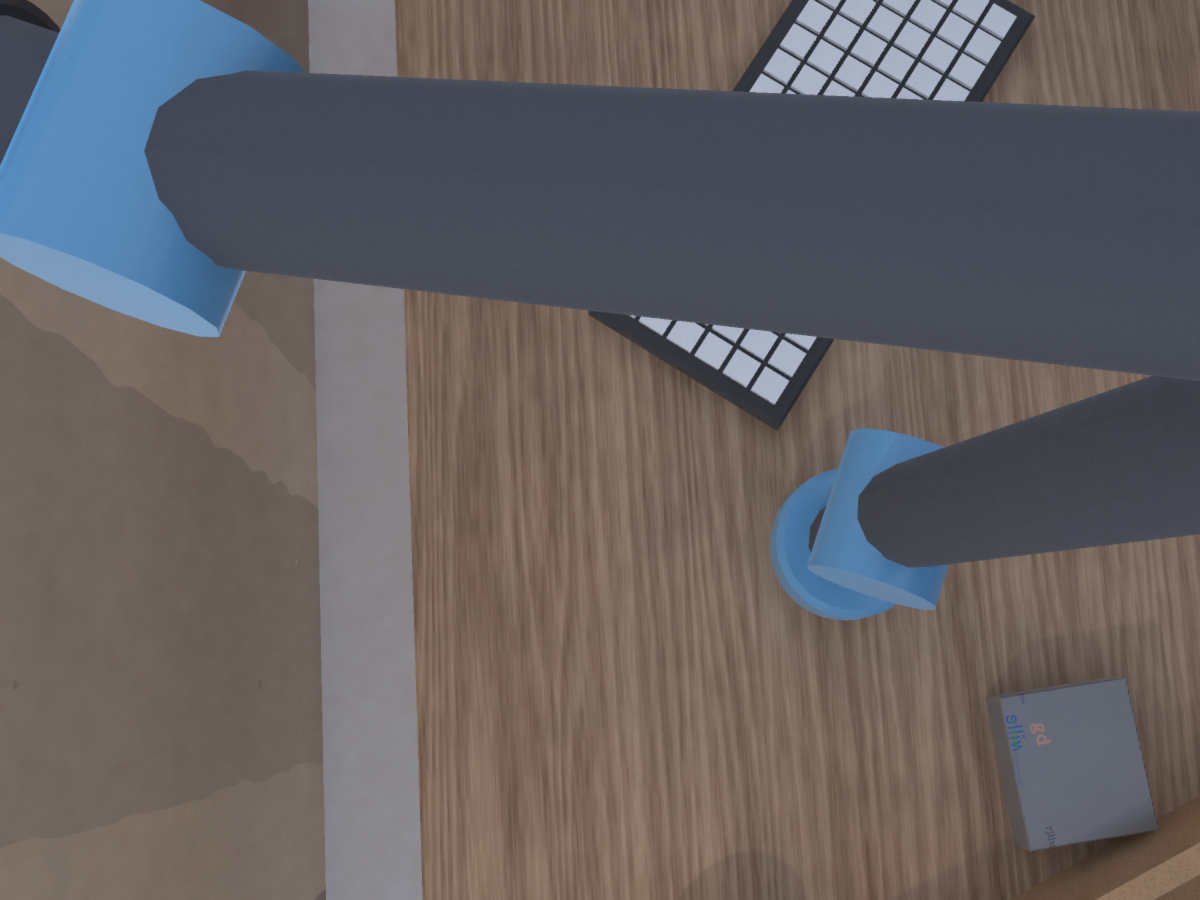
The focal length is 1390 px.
Q1. how wide the box is in mm? A rough figure will do. Answer in JSON.
A1. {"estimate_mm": 75}

